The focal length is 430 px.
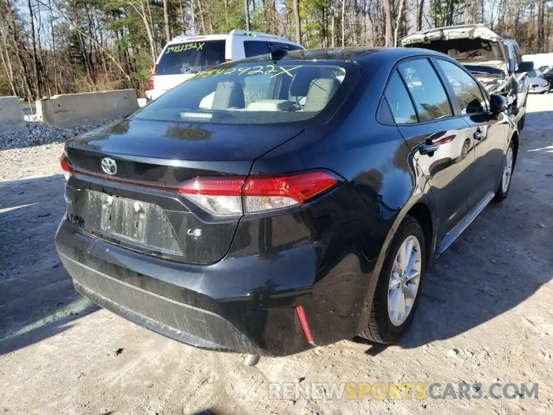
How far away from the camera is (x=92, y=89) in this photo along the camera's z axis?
25.5m

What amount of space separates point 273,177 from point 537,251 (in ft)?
10.2

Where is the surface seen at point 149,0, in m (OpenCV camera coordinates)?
(-7.99, -13.03, 26.89)

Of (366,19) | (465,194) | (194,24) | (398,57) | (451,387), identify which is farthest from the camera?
(366,19)

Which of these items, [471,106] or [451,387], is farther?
[471,106]

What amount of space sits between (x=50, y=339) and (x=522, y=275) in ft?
11.4

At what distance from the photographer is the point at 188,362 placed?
2.50 meters

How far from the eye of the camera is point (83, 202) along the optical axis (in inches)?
90.1

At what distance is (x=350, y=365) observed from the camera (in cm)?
244

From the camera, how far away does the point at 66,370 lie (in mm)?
2471

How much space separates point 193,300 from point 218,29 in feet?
107

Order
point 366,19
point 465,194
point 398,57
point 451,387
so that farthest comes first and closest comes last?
1. point 366,19
2. point 465,194
3. point 398,57
4. point 451,387

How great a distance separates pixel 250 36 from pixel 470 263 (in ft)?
23.1

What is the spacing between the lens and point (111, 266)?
6.88 feet

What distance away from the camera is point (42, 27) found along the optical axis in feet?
116

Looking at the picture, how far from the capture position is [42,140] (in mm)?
10609

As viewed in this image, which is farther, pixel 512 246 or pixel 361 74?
pixel 512 246

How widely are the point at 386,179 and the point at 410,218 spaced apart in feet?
1.17

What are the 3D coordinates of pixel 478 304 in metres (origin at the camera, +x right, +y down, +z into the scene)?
(1.42, 0.68, 2.99)

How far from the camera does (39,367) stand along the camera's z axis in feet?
8.22

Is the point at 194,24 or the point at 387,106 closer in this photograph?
the point at 387,106

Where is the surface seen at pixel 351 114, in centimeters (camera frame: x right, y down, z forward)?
(38, -47, 216)

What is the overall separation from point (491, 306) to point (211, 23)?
32798mm
